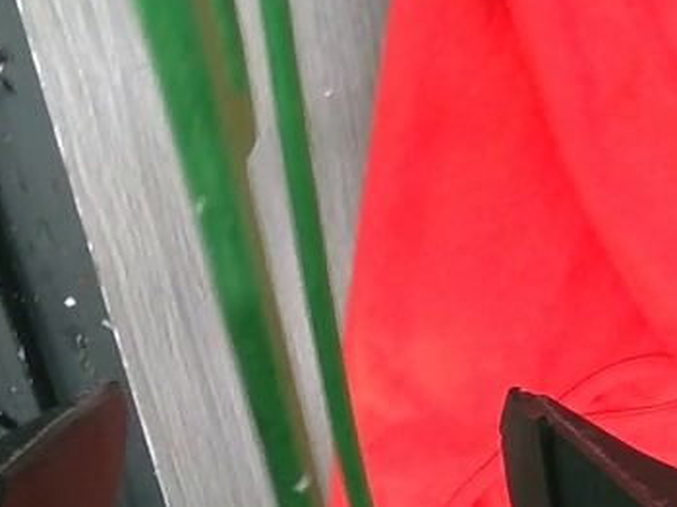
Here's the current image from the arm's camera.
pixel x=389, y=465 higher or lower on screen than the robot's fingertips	lower
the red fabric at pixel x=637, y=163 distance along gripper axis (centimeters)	14
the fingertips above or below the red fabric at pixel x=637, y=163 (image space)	below
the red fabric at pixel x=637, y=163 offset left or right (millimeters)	right: 114
